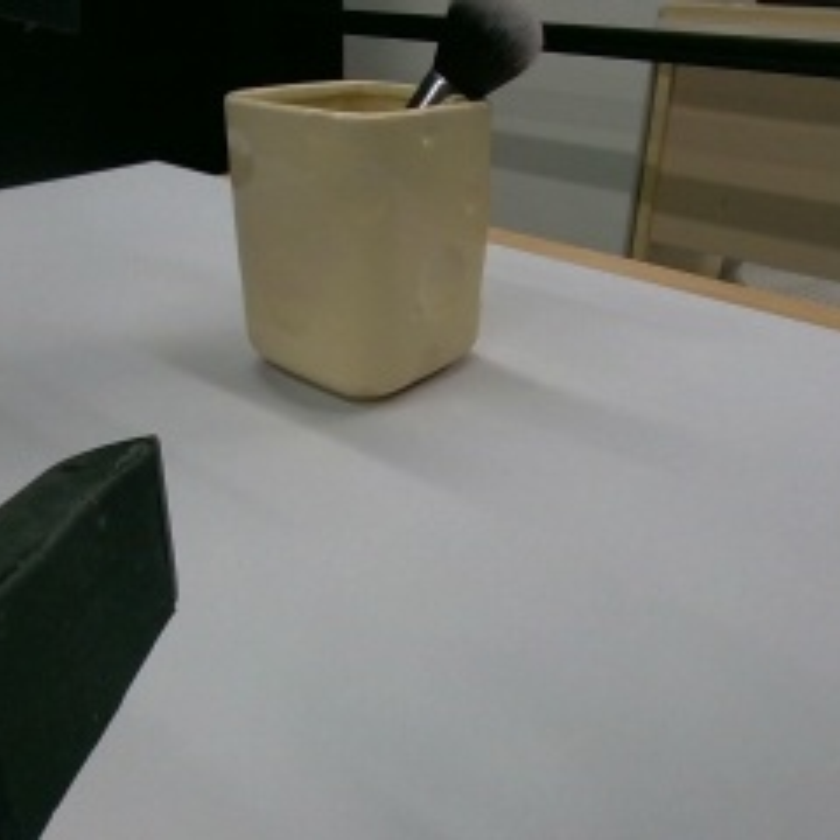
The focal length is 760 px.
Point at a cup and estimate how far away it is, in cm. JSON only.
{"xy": [355, 239], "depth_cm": 26.3}
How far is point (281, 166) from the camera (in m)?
0.266
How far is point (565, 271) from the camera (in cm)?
45.2
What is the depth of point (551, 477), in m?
0.264
